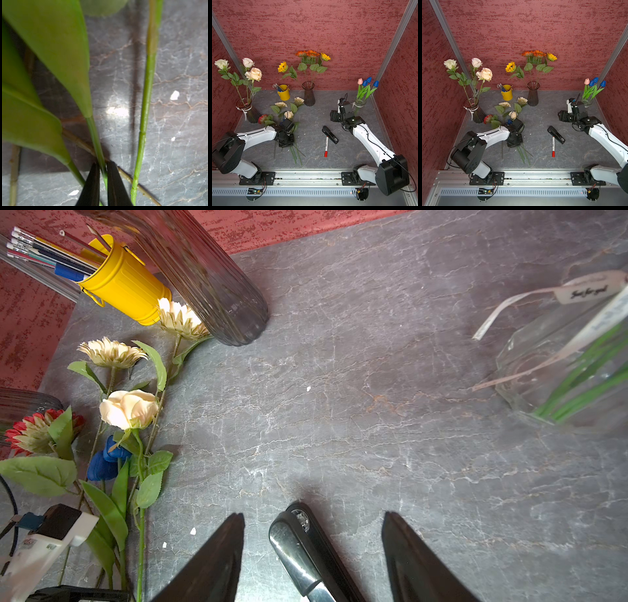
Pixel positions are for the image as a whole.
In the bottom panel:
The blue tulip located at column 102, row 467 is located 42.2 cm from the end effector's fingertips.
